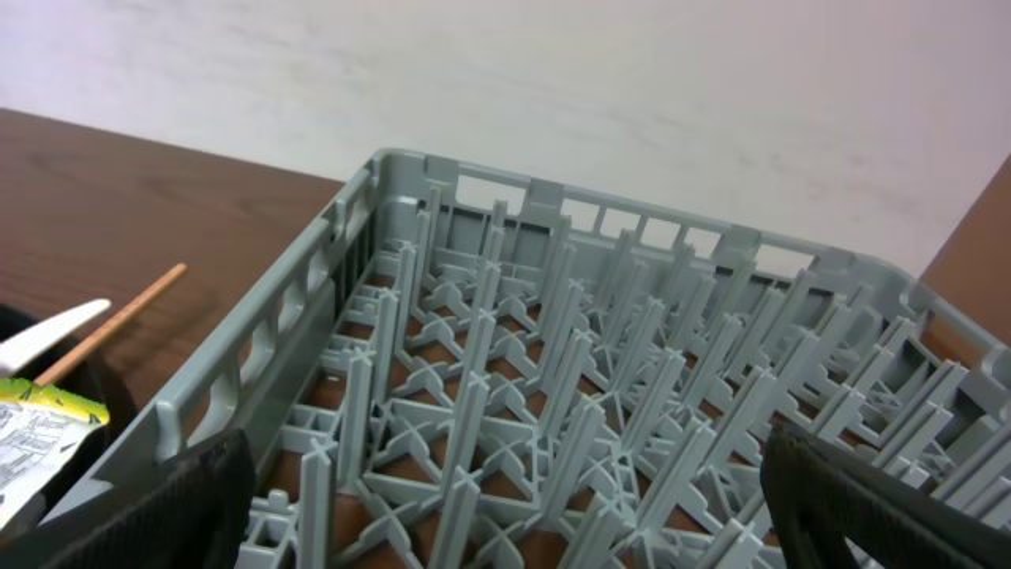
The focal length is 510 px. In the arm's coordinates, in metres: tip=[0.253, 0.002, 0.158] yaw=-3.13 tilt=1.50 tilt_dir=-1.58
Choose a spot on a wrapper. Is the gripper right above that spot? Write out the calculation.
Wrapper: at (38, 435)
Spot straight below the gripper: below the picture
Offset right in the picture: about -0.181 m
Offset up in the picture: about 0.095 m
Picture right, in the arm's axes = (cos(yaw), sin(yaw)) = (cos(-3.13), sin(-3.13)) = (-1.000, -0.012)
Picture up, in the arm's axes = (-sin(yaw), cos(yaw)) = (0.012, -1.000)
Move = offset right * picture right + offset up * picture up = -0.181 * (-1.000, -0.012) + 0.095 * (0.012, -1.000) = (0.182, -0.093) m
New position = tip + move = (0.253, 0.002) + (0.182, -0.093) = (0.435, -0.091) m
Length of the move = sqrt(0.182^2 + (-0.093)^2) = 0.204 m
Lined up (within 0.02 m)? 0.204 >= 0.02, so no
